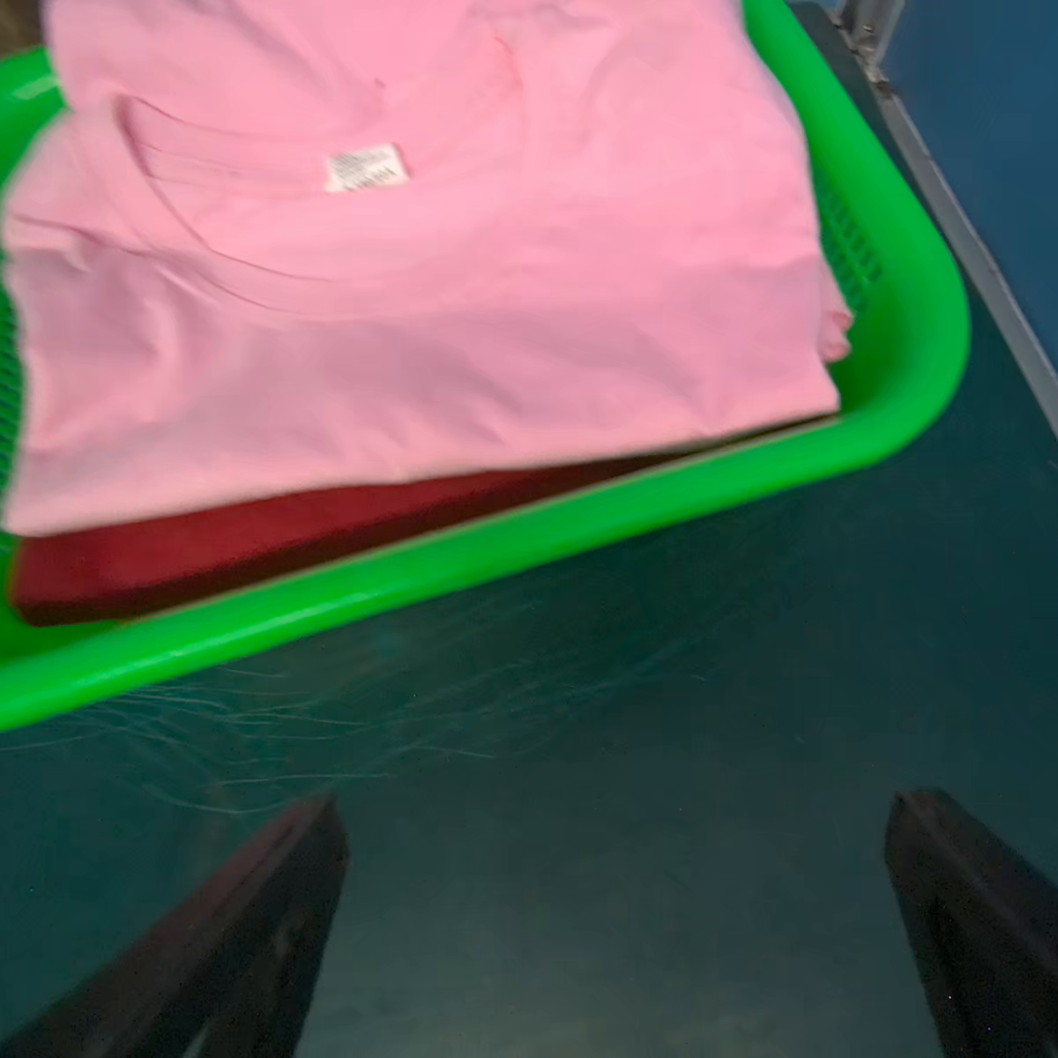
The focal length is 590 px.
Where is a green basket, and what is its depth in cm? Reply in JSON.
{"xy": [401, 588], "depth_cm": 18.2}
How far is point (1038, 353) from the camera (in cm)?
36.1
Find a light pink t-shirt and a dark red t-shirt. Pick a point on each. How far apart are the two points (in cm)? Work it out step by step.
Light pink t-shirt: pixel (401, 301), depth ≈ 25.4 cm
Dark red t-shirt: pixel (198, 557), depth ≈ 22.5 cm
Difference across the image ≈ 12.1 cm
Depth difference = 25.4 − 22.5 = 2.9 cm
Distance = √(difference across the image² + depth difference²) = √(12.1² + 2.9²) = 12.4 cm
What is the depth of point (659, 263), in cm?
24.4
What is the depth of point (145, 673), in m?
0.172
